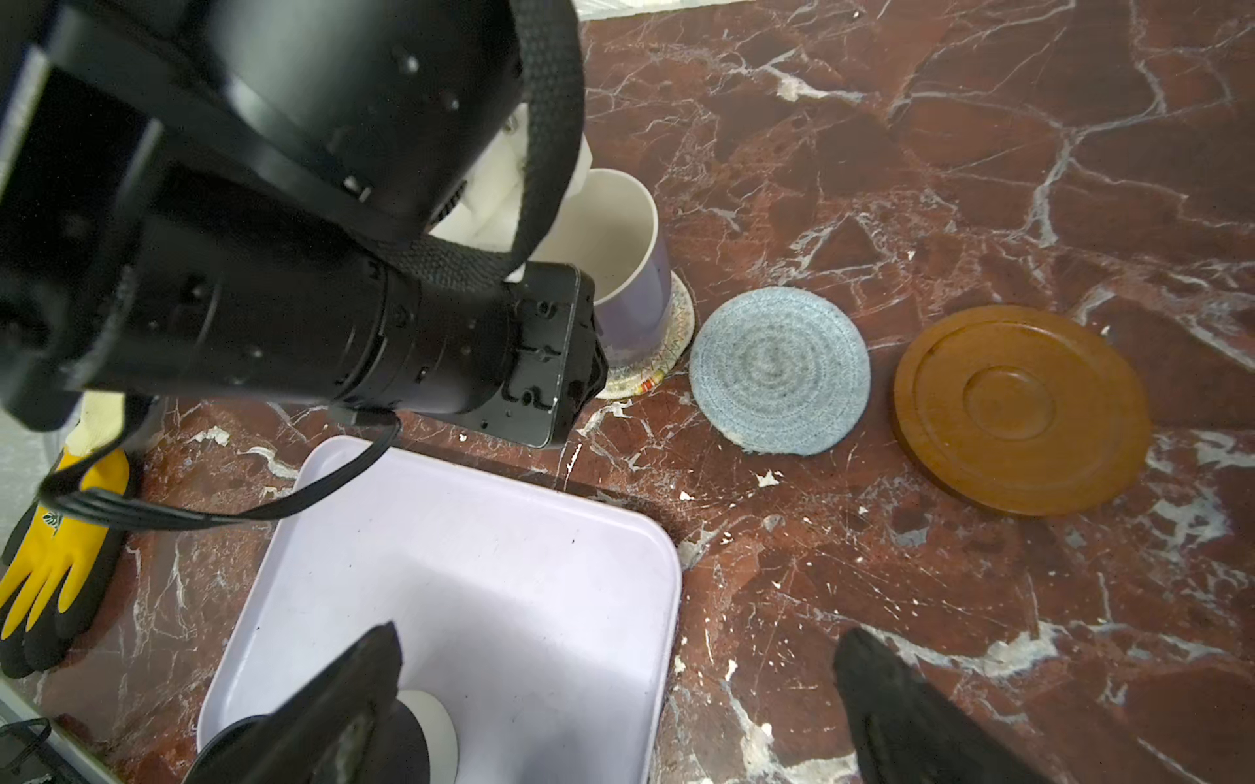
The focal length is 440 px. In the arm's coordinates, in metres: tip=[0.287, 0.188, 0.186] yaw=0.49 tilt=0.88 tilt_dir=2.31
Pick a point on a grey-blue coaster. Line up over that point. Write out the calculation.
Grey-blue coaster: pixel (778, 366)
Spot straight below the gripper: (703, 610)
Error right in the picture ≈ 0.057 m
Error up in the picture ≈ 0.133 m
Picture right, in the arm's axes = (cos(yaw), sin(yaw)) = (cos(0.49), sin(0.49)) = (0.882, 0.471)
Picture up, in the arm's axes = (-sin(yaw), cos(yaw)) = (-0.471, 0.882)
Move = error right × picture right + error up × picture up = 0.057 × (0.882, 0.471) + 0.133 × (-0.471, 0.882) = (-0.012, 0.144) m
Goal = tip + move = (0.287, 0.188) + (-0.012, 0.144) = (0.275, 0.332) m
Distance to move = √((-0.012)² + 0.144²) = 0.144 m
Already lined up (within 0.02 m)? 0.144 ≥ 0.02, so no
